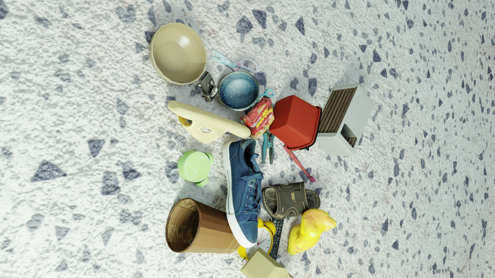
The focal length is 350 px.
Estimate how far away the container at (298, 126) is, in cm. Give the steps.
Edges: (301, 99), (289, 149)
Actual span across the view ≈ 16.4 cm
Span in the image = √((301 - 289)² + (149 - 99)²) = 51 px
Distance from the camera = focal length · actual span / span in the image = 350 · 16.4 / 51 = 112.5 cm
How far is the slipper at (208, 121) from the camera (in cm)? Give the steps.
Edges: (167, 105), (250, 135)
Actual span across the view ≈ 23.1 cm
Span in the image = √((250 - 167)² + (135 - 105)²) = 88 px
Distance from the camera = focal length · actual span / span in the image = 350 · 23.1 / 88 = 91.9 cm
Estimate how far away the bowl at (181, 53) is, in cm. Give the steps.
Edges: (178, 22), (178, 84)
Actual span across the view ≈ 15.6 cm
Span in the image = 84 - 22 = 62 px
Distance from the camera = focal length · actual span / span in the image = 350 · 15.6 / 62 = 88.1 cm
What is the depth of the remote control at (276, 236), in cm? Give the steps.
Edges: (278, 219), (272, 258)
Actual span across the view ≈ 12.5 cm
Span in the image = √((278 - 272)² + (258 - 219)²) = 39 px
Distance from the camera = focal length · actual span / span in the image = 350 · 12.5 / 39 = 112.2 cm
